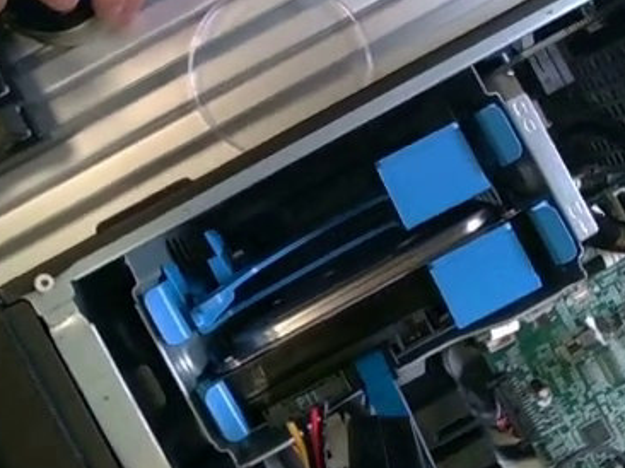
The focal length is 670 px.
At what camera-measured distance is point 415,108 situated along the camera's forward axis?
0.201 m

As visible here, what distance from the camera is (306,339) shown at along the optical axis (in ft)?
0.642

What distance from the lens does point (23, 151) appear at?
0.330m

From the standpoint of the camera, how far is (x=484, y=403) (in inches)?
12.86

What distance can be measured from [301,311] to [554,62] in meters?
0.107

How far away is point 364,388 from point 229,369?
41 millimetres

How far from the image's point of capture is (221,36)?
346mm

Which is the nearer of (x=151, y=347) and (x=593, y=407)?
(x=151, y=347)

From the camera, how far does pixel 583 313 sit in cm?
32.6

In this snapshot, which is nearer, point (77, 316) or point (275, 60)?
point (77, 316)

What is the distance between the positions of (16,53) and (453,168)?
263 millimetres

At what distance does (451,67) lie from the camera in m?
0.171

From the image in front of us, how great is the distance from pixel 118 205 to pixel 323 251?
173 mm

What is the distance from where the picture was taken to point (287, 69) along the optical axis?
1.136ft

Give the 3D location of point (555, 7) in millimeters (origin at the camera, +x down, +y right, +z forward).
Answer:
(-59, 64, 170)

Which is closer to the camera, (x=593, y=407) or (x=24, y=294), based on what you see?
(x=24, y=294)

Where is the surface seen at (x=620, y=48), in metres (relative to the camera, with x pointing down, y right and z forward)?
(-0.064, 0.106, 0.224)

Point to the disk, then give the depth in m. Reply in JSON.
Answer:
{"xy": [347, 292], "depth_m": 0.198}
